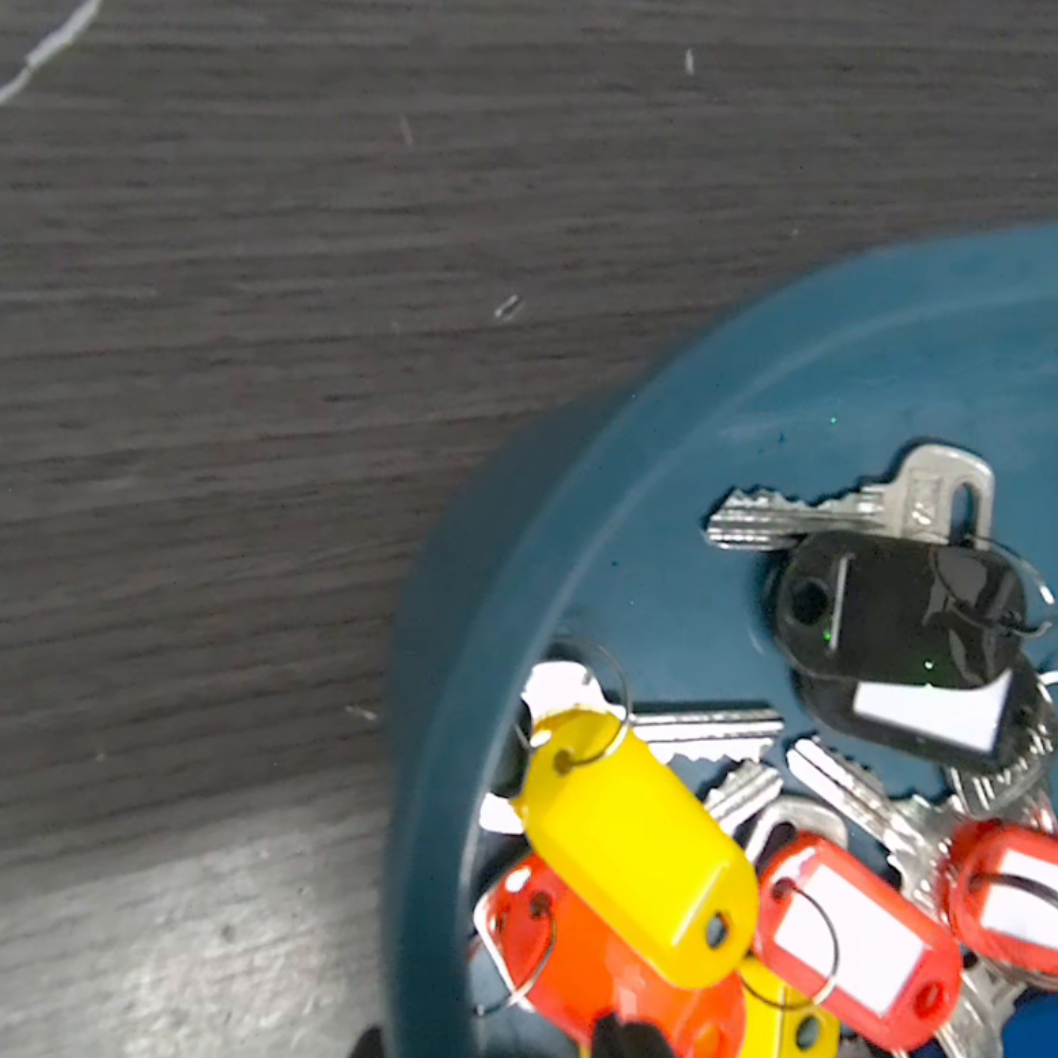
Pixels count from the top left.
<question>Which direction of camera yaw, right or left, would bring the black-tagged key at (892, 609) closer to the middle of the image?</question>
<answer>right</answer>
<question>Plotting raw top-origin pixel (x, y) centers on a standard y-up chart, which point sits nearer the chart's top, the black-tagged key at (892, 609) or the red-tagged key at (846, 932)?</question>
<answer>the red-tagged key</answer>
